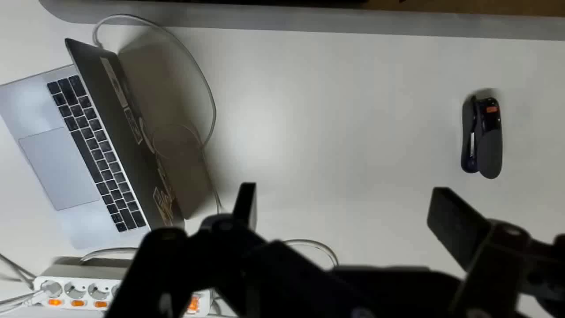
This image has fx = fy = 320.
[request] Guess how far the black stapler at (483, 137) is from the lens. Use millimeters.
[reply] 499 millimeters.
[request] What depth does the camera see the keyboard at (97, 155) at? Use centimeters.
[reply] 54.4 centimeters.
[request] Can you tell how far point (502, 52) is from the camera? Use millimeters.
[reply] 512 millimeters.
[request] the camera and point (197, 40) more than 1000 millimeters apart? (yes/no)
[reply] No.
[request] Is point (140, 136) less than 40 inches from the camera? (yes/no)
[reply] Yes.
